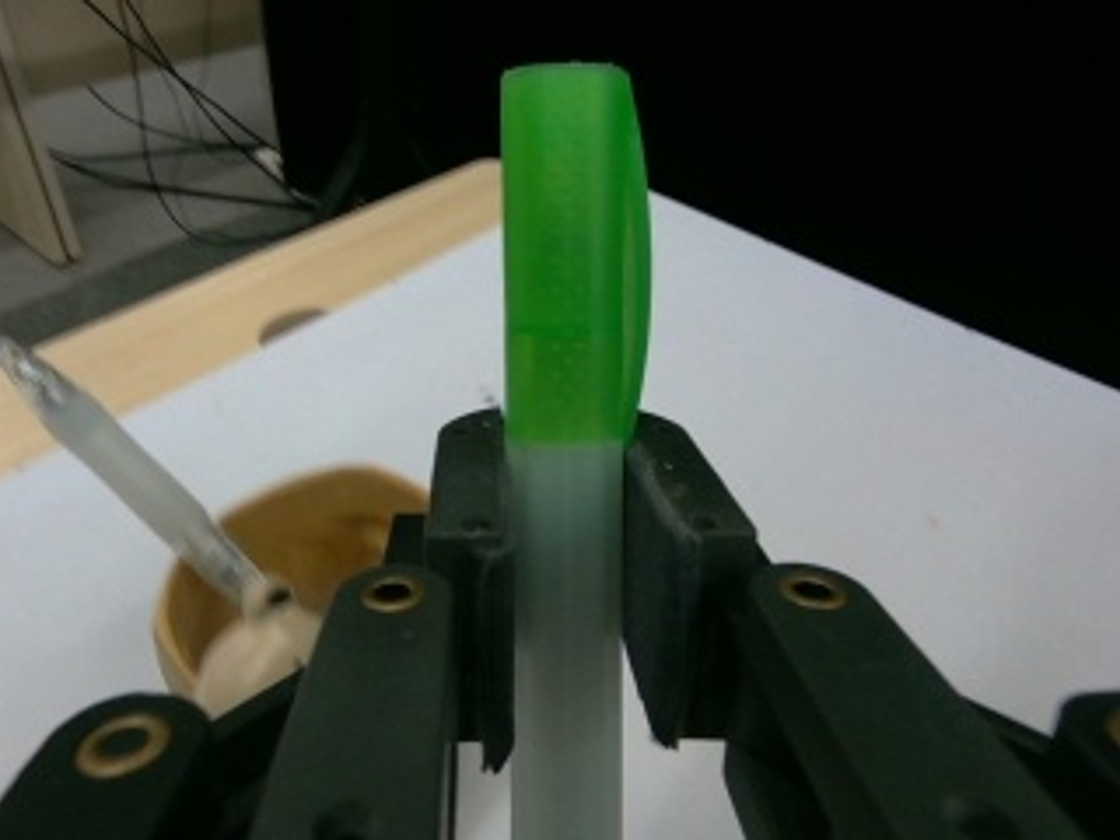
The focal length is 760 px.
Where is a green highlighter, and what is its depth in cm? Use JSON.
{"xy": [579, 257], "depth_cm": 7.5}
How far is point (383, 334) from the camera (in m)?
0.379
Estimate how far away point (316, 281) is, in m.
0.443
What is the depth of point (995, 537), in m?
0.307
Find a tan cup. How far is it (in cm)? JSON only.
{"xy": [309, 530], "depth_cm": 20.8}
